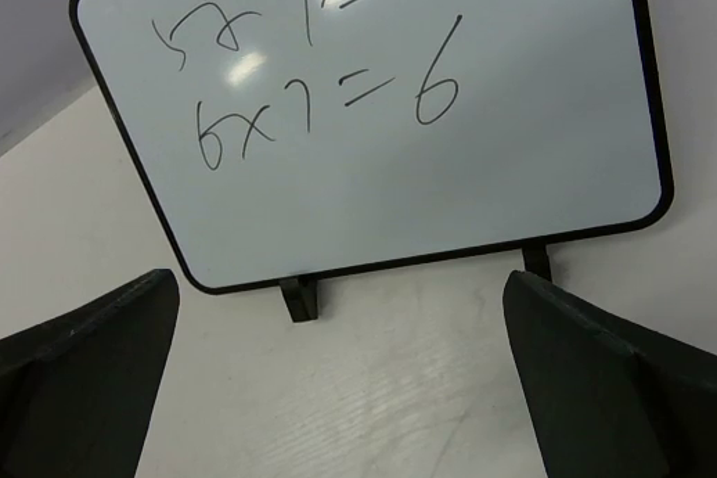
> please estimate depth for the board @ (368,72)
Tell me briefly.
It's 28.0 centimeters away.
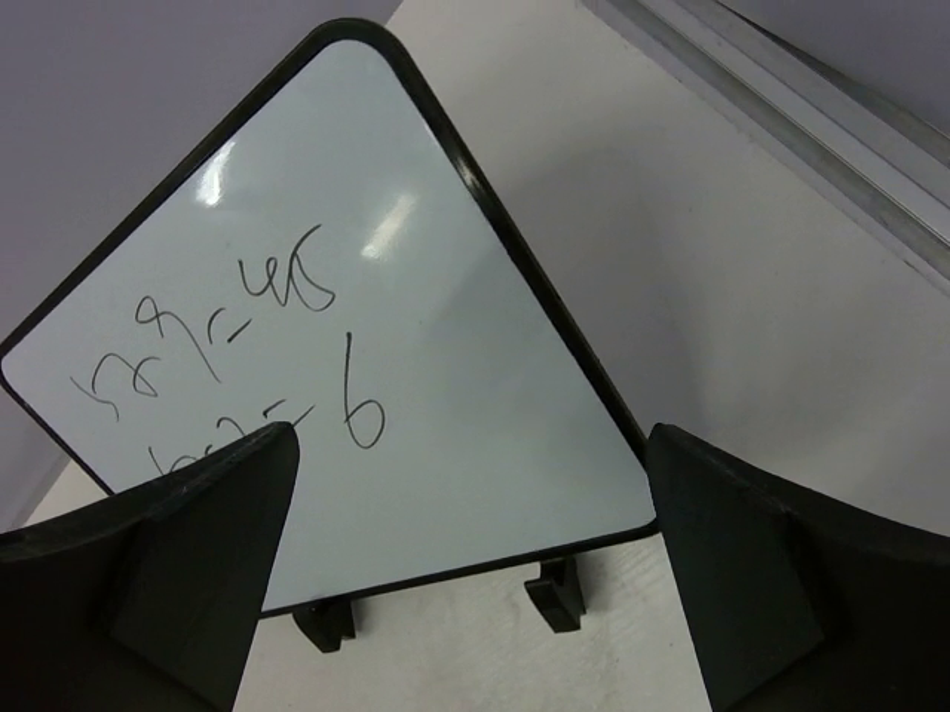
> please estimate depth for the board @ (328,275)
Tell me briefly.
It's 21.1 centimeters away.
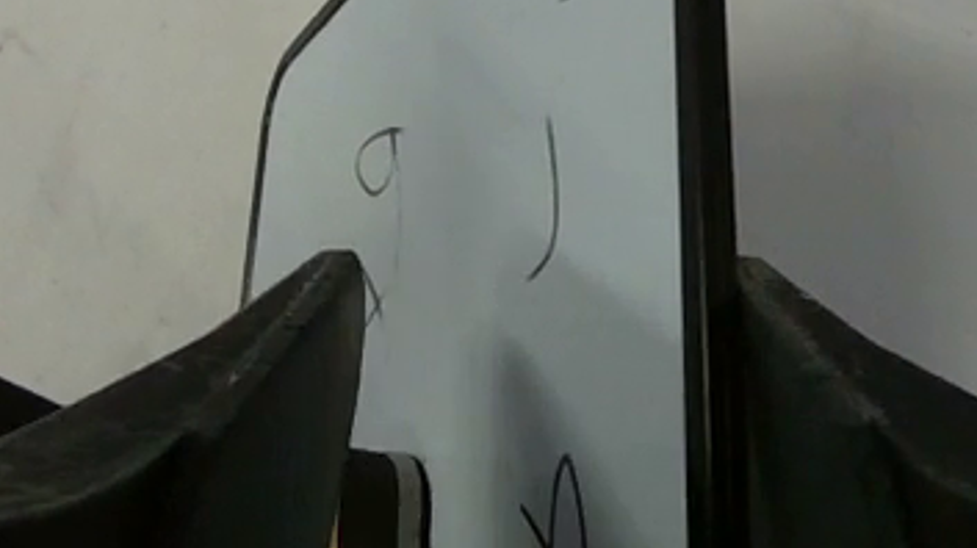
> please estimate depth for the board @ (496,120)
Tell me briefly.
It's 18.2 centimeters away.
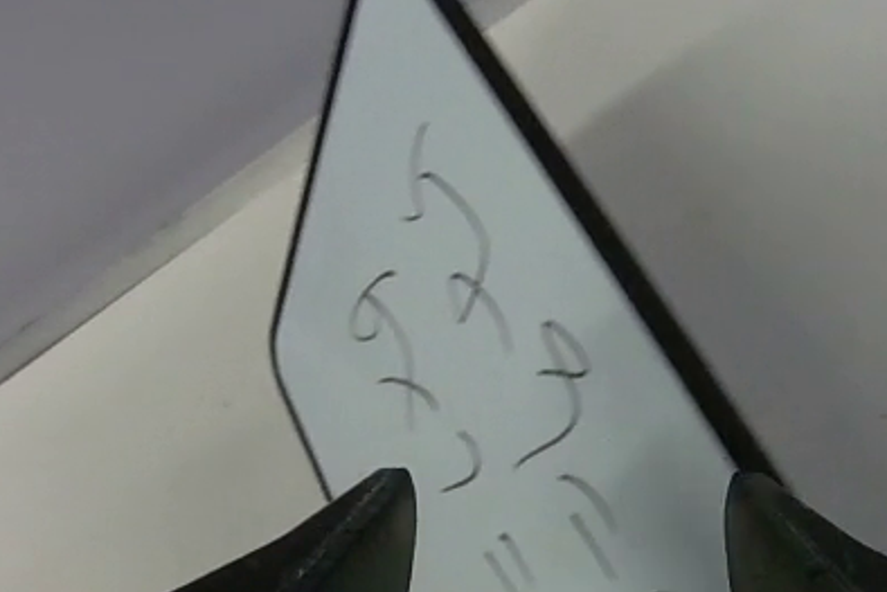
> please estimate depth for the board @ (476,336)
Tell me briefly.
It's 23.6 centimeters away.
